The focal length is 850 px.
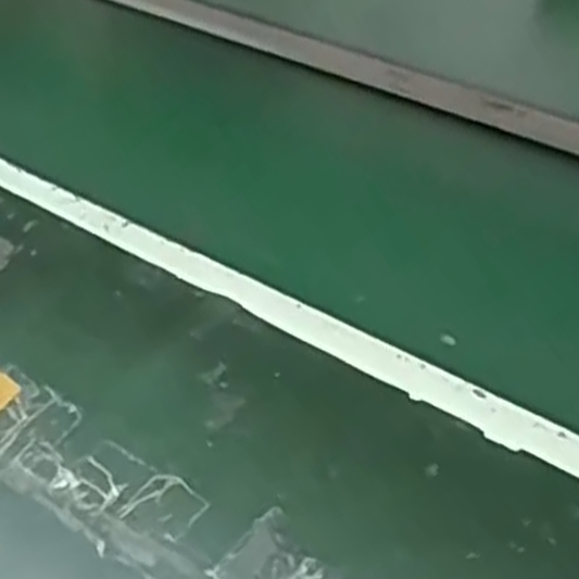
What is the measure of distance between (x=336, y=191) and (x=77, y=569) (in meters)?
0.454

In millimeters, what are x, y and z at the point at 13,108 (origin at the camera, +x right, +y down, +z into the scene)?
(-312, -205, 963)

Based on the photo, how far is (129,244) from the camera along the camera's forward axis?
70.3cm

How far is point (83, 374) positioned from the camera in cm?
61.2

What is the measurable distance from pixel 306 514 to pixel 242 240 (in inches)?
13.74

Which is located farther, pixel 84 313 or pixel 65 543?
pixel 84 313

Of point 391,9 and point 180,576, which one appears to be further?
point 391,9

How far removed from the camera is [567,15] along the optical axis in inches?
43.81

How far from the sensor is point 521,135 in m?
0.864

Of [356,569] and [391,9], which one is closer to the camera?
[356,569]

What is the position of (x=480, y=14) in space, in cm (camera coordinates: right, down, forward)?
(25.6, -36.8, 116.8)

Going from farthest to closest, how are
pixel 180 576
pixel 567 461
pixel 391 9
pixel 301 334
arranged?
pixel 391 9, pixel 301 334, pixel 567 461, pixel 180 576

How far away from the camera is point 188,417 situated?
0.586m

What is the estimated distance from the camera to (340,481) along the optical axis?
545mm

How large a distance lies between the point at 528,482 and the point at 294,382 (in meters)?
0.171

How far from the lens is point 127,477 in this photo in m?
0.550

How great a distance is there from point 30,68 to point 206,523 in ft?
2.267

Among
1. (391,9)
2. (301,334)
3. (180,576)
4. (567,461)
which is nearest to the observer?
(180,576)

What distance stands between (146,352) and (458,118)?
450mm

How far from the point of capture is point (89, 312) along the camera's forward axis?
2.138 feet

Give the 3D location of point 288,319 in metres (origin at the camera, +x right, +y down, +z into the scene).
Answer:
(-0.001, 0.024, 0.651)

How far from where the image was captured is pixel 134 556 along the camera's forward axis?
50.9cm

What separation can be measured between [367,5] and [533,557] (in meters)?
0.908
